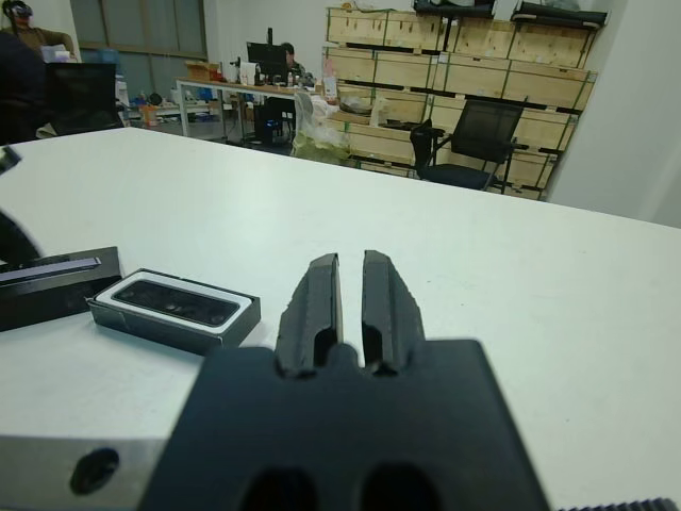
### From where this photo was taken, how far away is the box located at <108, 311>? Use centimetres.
21.1cm

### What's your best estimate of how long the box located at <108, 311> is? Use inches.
4.2in

